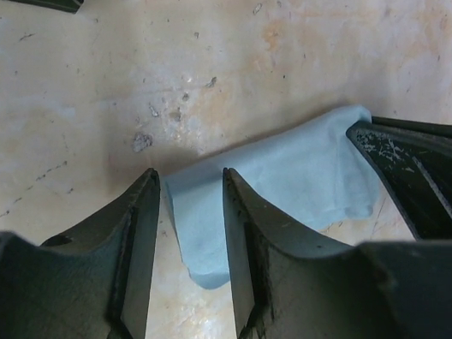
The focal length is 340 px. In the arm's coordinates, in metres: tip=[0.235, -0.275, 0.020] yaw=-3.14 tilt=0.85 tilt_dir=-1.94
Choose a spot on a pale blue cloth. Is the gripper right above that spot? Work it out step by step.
Pale blue cloth: pixel (308, 169)
Where the gripper would land: (185, 174)
Offset right in the image ≈ 0.072 m
Offset up in the image ≈ -0.004 m
Image right, in the arm's axes = (cos(yaw), sin(yaw)) = (cos(-3.14), sin(-3.14)) = (-1.000, -0.002)
Image up, in the arm's axes = (-sin(yaw), cos(yaw)) = (0.002, -1.000)
Move = offset right × image right + offset up × image up = 0.072 × (-1.000, -0.002) + (-0.004) × (0.002, -1.000) = (-0.072, 0.004) m
Goal = tip + move = (0.235, -0.275) + (-0.072, 0.004) = (0.163, -0.271) m
Distance to move = √((-0.072)² + 0.004²) = 0.072 m
Lined up (within 0.02 m)? 0.072 ≥ 0.02, so no
